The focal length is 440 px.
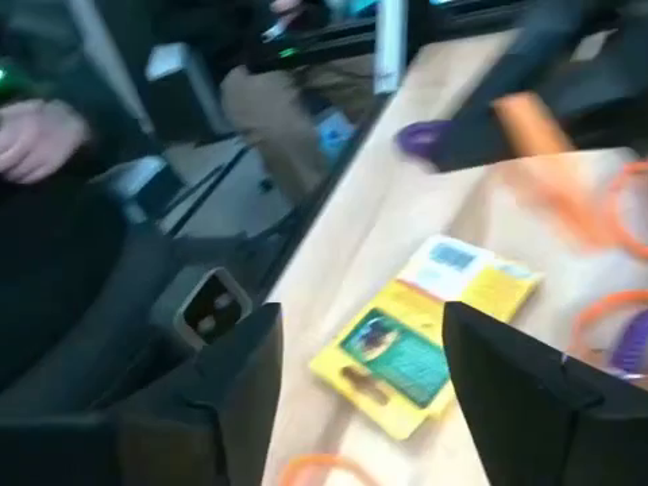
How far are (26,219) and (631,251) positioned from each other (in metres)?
0.633

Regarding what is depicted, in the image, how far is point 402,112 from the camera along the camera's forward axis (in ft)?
1.412

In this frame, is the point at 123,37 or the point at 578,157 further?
the point at 123,37

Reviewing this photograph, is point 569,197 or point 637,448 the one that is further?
point 569,197

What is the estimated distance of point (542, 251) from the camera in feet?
0.844

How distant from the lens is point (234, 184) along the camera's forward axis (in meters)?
2.080

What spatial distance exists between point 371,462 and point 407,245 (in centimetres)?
14.4

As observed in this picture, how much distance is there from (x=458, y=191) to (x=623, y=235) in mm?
110

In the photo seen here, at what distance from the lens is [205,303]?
0.267 meters

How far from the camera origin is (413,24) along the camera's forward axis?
0.501 m

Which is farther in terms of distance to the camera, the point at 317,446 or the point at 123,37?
the point at 123,37

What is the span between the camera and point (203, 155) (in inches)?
96.04

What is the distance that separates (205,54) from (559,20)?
1299 mm

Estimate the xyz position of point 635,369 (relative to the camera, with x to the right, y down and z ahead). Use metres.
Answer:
(0.133, 0.054, 0.183)

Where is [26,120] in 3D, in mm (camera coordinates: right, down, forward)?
(-358, -147, 520)

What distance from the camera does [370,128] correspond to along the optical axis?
0.430 meters

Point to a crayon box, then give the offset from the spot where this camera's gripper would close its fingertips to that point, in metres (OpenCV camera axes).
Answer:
[421, 335], offset (0.041, 0.032, 0.126)

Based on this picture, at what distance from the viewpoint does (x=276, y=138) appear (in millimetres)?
1096
